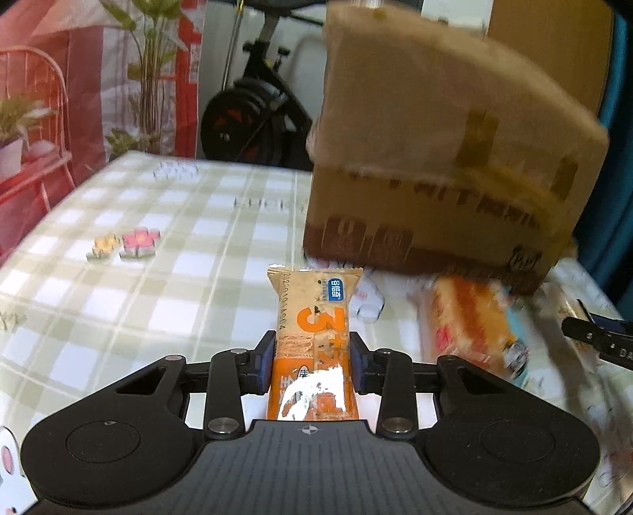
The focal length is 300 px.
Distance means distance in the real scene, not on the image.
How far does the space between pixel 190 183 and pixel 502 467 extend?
0.389 m

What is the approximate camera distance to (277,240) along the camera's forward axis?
273mm

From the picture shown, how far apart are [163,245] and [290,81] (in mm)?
1146

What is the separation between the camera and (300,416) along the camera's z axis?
10.5 cm

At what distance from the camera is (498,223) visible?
0.207 meters

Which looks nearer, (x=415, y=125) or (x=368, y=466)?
(x=368, y=466)

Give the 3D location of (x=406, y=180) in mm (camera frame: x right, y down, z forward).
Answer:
(76, -69, 210)

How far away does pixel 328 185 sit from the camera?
0.736ft

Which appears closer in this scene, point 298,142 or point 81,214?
point 81,214

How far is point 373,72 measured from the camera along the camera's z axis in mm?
164

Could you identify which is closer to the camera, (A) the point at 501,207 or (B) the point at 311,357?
(B) the point at 311,357

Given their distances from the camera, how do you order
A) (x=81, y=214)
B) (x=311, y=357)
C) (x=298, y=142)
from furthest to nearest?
(x=298, y=142), (x=81, y=214), (x=311, y=357)

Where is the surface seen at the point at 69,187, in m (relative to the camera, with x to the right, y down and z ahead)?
(-0.626, -0.207, 0.537)

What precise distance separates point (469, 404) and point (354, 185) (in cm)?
19.0

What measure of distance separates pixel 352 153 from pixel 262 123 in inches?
36.09

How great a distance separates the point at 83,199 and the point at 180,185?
13.7 centimetres

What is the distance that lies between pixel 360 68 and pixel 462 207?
0.134 m

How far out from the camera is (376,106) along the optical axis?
0.594 feet

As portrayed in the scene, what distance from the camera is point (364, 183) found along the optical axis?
21.8 cm

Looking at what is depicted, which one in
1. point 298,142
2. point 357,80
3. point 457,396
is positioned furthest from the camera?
point 298,142

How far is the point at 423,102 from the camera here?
0.177 m

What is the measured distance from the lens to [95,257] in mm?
210

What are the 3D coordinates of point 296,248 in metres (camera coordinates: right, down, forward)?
(-0.012, -0.017, 0.268)
